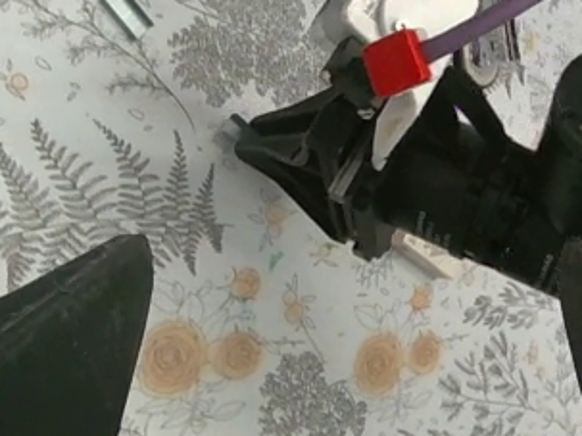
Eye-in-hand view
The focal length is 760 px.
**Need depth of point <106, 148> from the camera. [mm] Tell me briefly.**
From where the picture was taken, point <106, 148> is about 385 mm away.

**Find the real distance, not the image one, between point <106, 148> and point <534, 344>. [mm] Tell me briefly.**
Point <106, 148> and point <534, 344> are 373 mm apart.

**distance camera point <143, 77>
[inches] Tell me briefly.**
In camera coordinates, point <143, 77> has a depth of 15.5 in.

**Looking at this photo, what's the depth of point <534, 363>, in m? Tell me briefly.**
The depth of point <534, 363> is 0.587 m.

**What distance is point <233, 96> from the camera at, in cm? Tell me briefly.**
Point <233, 96> is at a depth of 42.3 cm.

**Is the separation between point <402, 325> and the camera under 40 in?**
Yes

